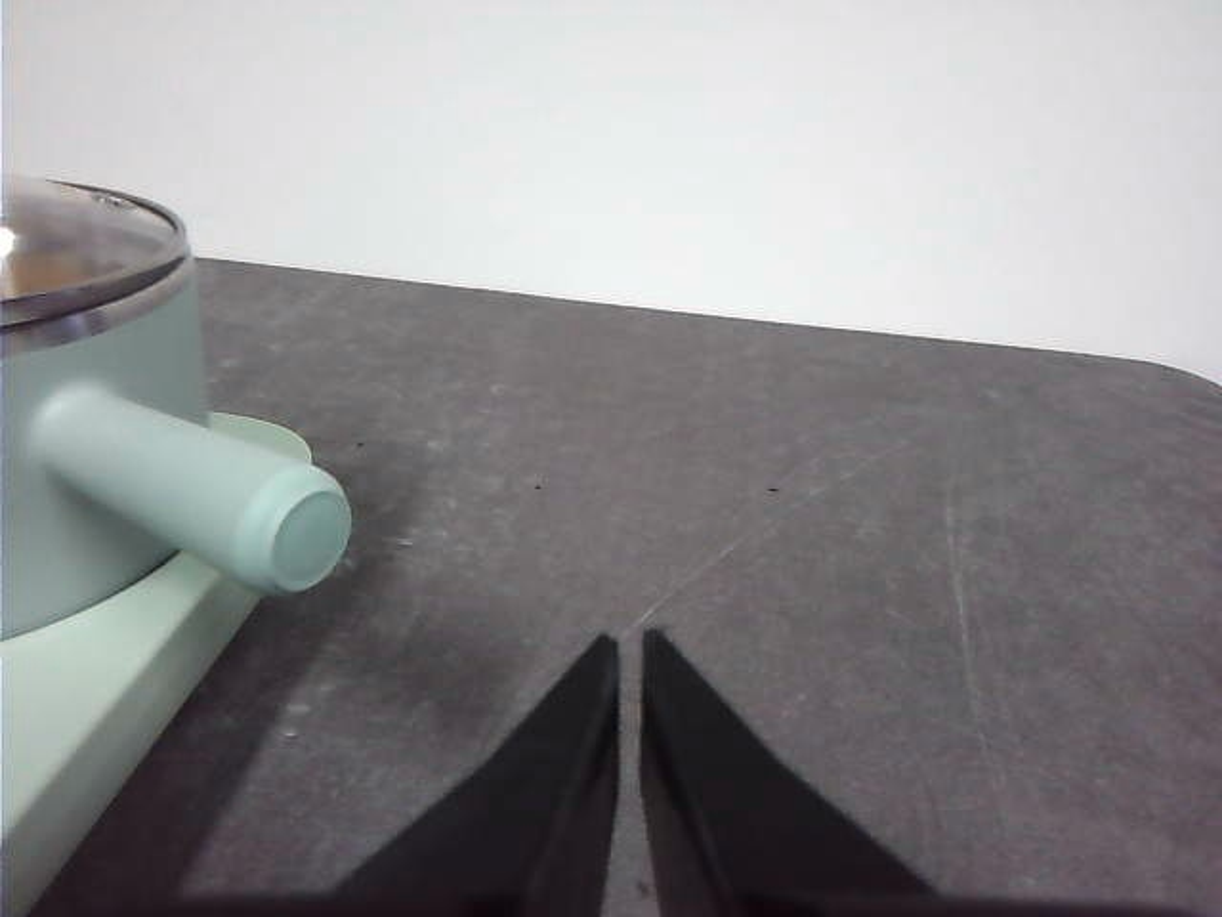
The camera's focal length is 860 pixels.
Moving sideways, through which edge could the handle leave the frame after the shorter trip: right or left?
left

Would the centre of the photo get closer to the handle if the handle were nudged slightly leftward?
no

